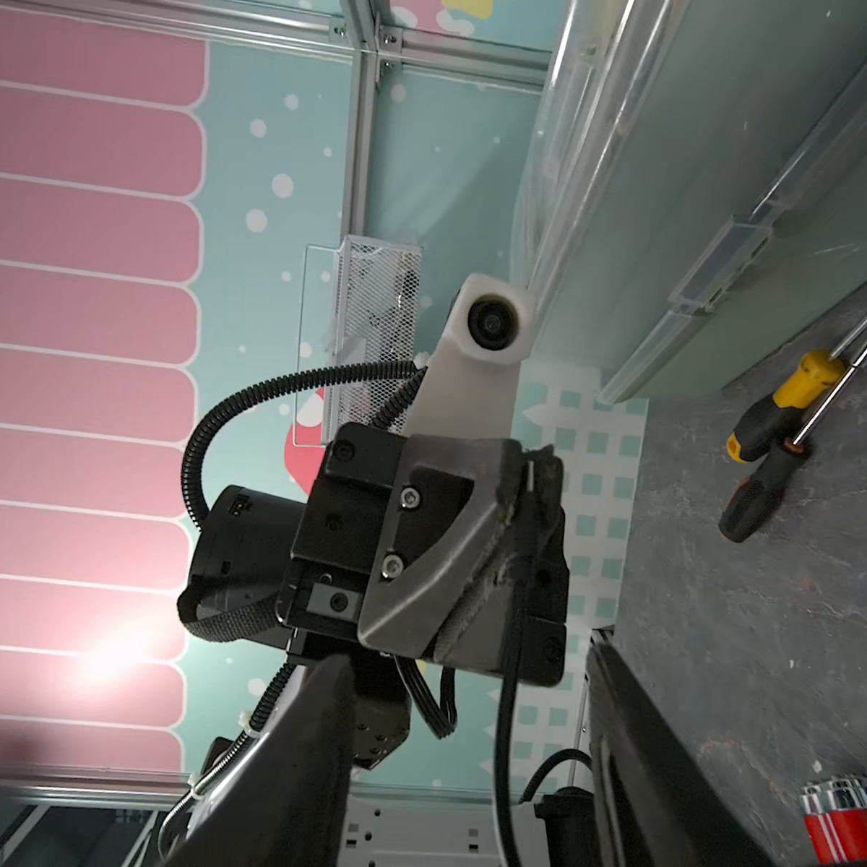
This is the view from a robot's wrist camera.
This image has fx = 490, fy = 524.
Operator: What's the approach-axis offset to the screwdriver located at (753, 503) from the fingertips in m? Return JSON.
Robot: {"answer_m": 0.260}
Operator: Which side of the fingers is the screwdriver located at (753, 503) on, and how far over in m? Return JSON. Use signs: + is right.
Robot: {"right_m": 0.229}
